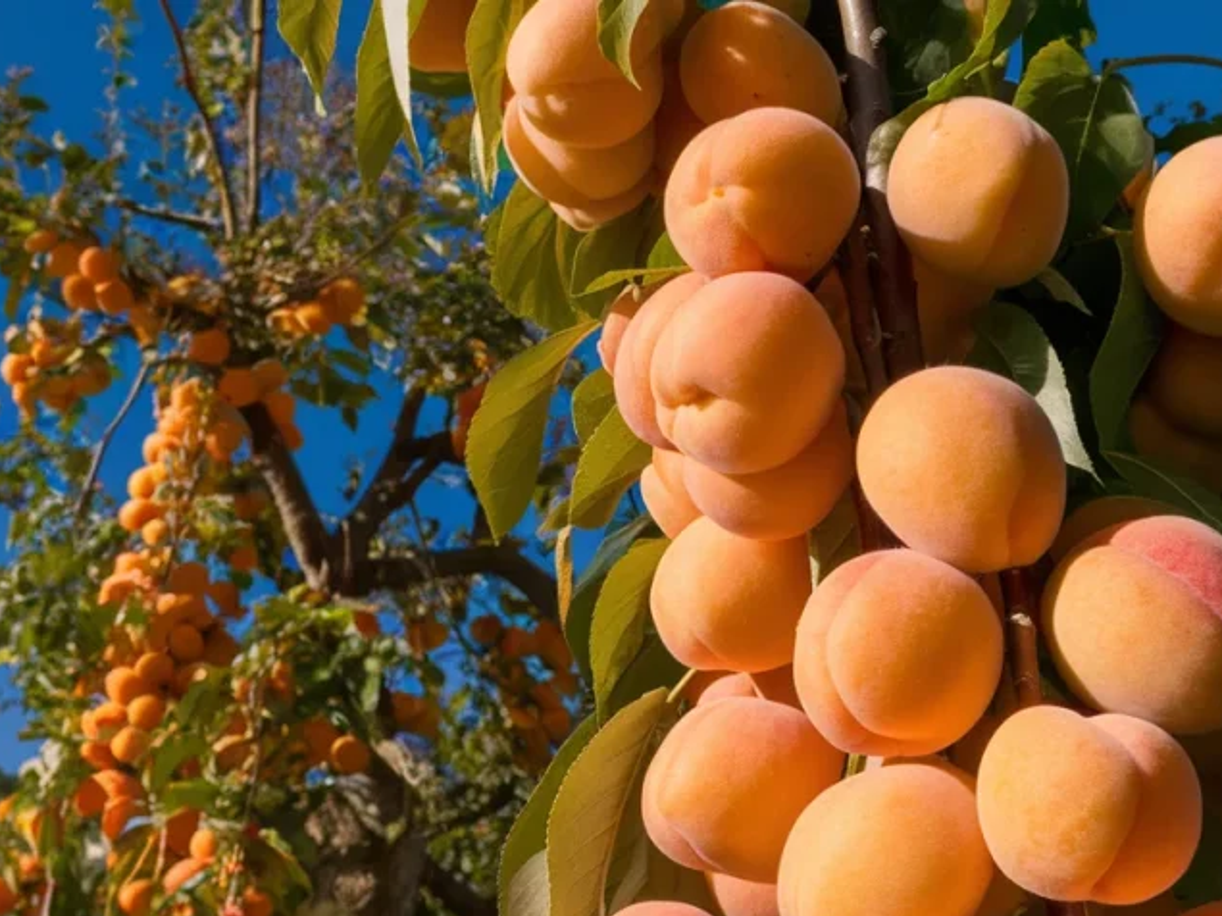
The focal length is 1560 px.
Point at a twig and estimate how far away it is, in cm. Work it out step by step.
Pixel: (108, 437)
Edges: (76, 514), (147, 358)
Size in the image = sqrt((147 - 76)^2 + (514 - 358)^2) = 171 px
Actual size: about 17.9 cm
Depth = focal length * actual size / size in the image = 1560 * 17.9 / 171 = 163.3 cm
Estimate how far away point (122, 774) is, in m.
1.41
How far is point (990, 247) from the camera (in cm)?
35.1
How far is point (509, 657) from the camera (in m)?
1.69
